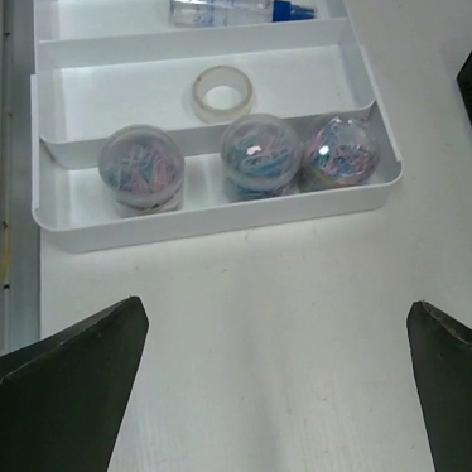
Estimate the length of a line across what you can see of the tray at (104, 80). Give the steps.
Actual size ~ 26.6 cm
Edge pixels: (33, 111), (377, 94)
Size in the image = sqrt((377 - 33)**2 + (111 - 94)**2) = 344 px
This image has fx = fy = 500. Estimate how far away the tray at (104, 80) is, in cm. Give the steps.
Depth = focal length * actual size / size in the image = 500 * 26.6 / 344 = 38.7 cm
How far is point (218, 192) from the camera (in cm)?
40.0
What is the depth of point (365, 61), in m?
0.412
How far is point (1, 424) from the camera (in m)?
0.079
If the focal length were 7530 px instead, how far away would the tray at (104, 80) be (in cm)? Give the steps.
Depth = focal length * actual size / size in the image = 7530 * 26.6 / 344 = 582.3 cm
